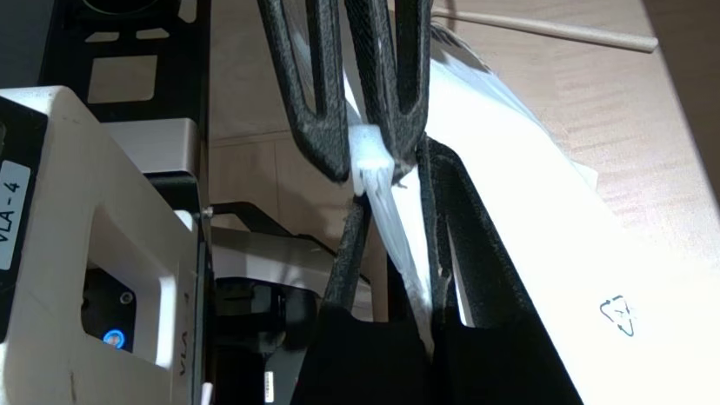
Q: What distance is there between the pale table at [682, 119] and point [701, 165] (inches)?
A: They're about 1.4 inches apart.
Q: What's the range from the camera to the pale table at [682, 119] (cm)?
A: It's 37.0 centimeters away.
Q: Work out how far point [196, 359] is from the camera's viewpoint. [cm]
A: The depth is 43.9 centimeters.
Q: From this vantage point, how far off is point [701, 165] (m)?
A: It's 0.358 meters away.
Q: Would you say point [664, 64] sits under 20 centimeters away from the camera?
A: No
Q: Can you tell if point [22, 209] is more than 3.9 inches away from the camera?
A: Yes
